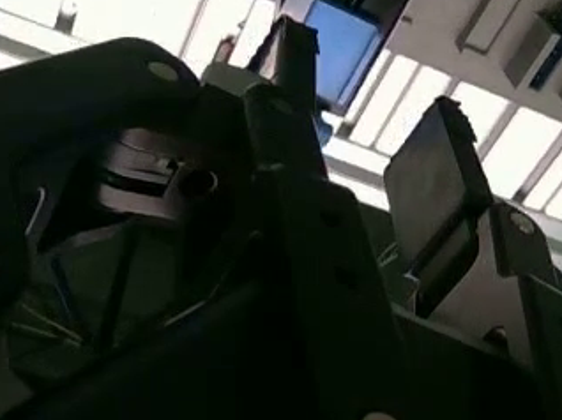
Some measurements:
### Tell me which of pixel <18, 23> and pixel <313, 62> sits nearer to the lens.
pixel <313, 62>

### What's the camera depth reading for pixel <532, 78>? Roughly is fine.
approximately 0.34 meters

### how far pixel <532, 78> from pixel <258, 286>
Roughly is fine.
approximately 0.29 meters

### I need to know which is nearer the camera, pixel <557, 82> or pixel <89, 110>.
pixel <89, 110>

### Distance of pixel <258, 286> from the lens? Roughly is fine.
approximately 0.09 meters

### Any idea how far pixel <479, 242> is from pixel <313, 62>? Roughly is fine.
approximately 0.05 meters

